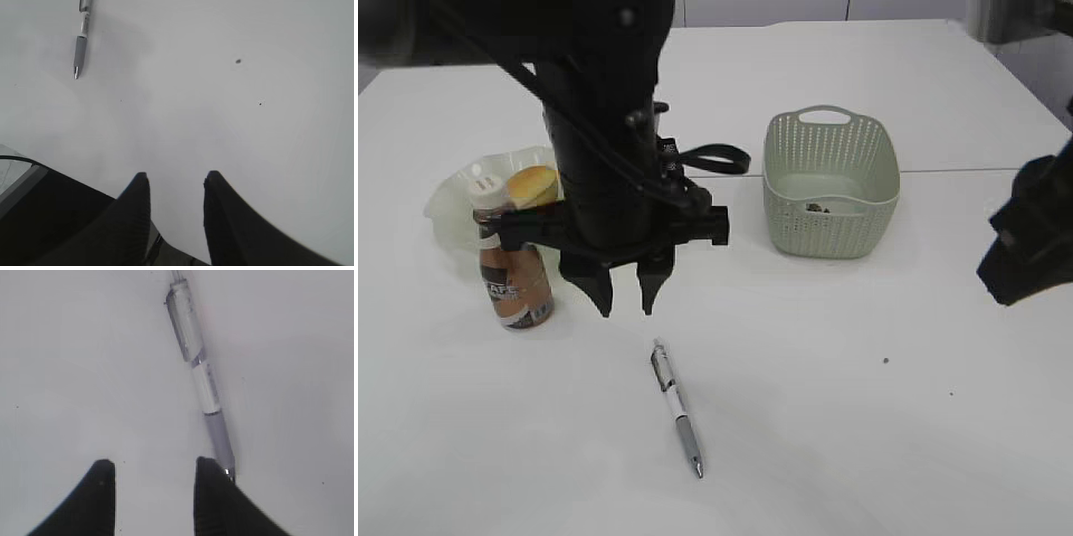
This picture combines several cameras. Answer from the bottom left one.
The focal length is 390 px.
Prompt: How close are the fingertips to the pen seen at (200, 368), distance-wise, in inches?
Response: 5.2 in

